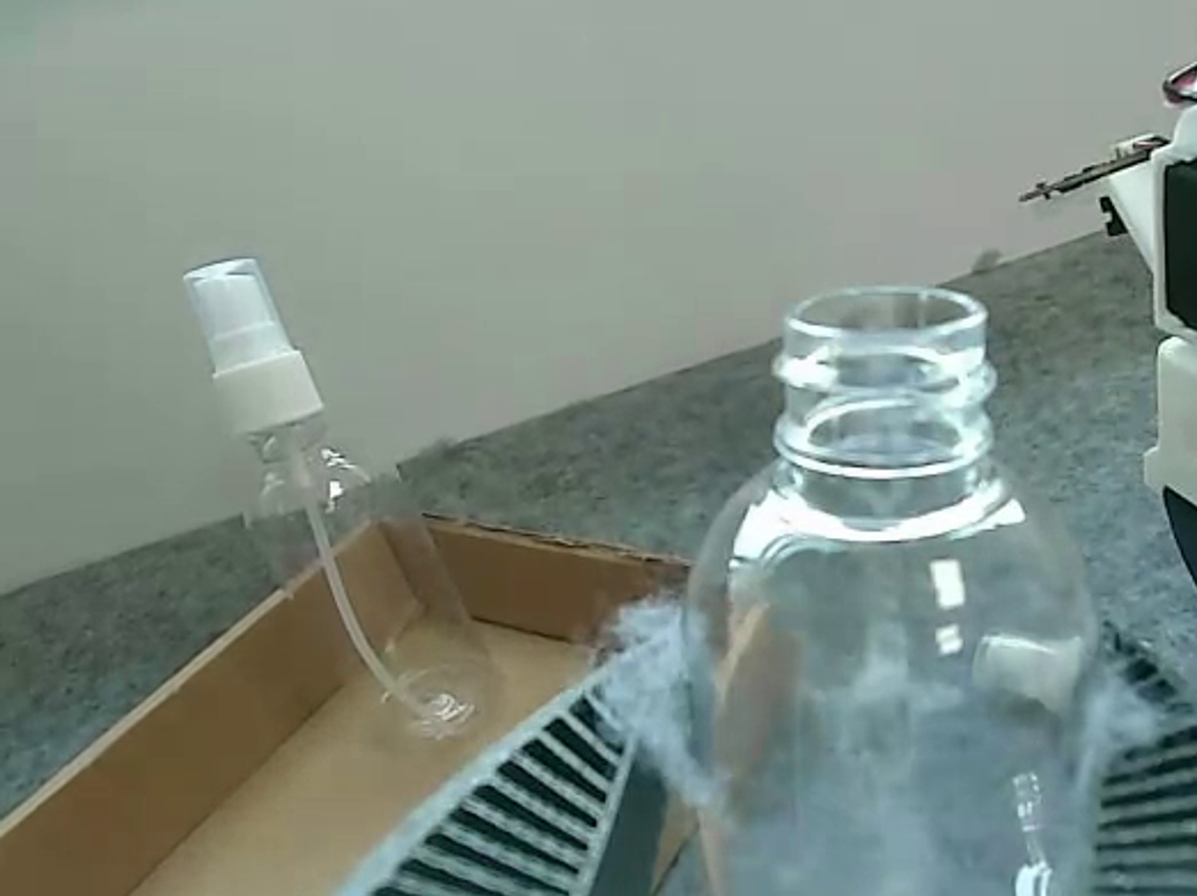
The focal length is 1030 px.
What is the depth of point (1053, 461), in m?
0.361
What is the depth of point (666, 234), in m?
0.438
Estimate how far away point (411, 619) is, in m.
0.287
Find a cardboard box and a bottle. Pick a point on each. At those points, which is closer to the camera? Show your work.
Cardboard box: pixel (216, 816), depth ≈ 29.8 cm
Bottle: pixel (317, 502), depth ≈ 26.3 cm
Depths: 26.3 < 29.8
Closer to the camera: bottle
